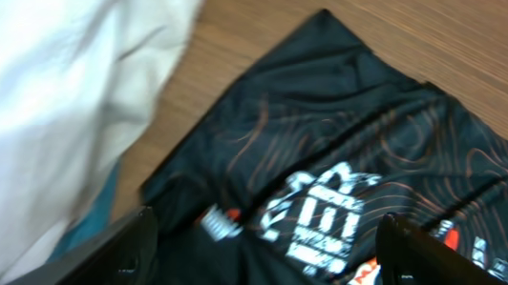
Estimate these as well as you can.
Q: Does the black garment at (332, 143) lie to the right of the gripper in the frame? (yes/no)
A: yes
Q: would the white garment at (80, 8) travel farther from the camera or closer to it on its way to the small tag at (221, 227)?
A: farther
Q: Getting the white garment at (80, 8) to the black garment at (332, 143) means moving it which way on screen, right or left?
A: right
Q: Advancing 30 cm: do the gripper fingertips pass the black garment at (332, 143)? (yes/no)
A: yes
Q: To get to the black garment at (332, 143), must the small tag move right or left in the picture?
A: right
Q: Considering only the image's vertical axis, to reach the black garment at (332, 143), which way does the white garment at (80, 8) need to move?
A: down
